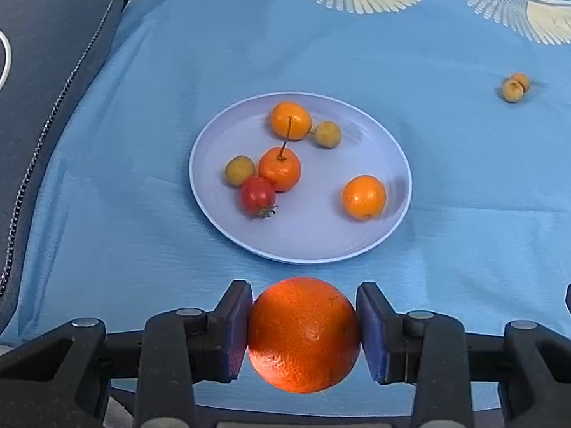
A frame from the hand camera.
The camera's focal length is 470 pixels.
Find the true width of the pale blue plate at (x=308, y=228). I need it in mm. ~188 mm.
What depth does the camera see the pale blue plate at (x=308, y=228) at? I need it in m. ~0.382 m.
